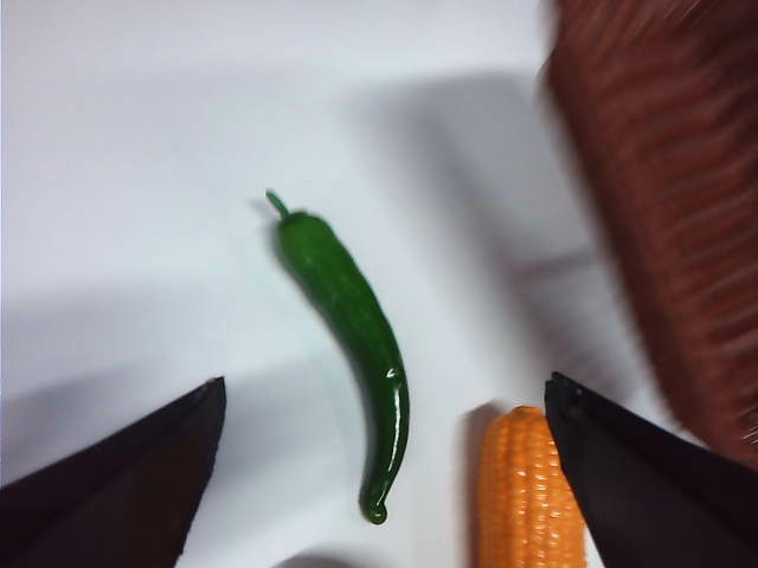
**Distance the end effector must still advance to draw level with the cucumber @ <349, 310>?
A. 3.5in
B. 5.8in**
B. 5.8in

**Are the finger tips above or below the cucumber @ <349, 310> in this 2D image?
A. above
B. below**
B. below

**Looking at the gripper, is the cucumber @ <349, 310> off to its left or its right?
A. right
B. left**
B. left

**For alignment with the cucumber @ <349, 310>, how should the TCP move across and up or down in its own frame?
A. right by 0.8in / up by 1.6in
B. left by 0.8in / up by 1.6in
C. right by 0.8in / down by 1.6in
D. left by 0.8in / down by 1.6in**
D. left by 0.8in / down by 1.6in

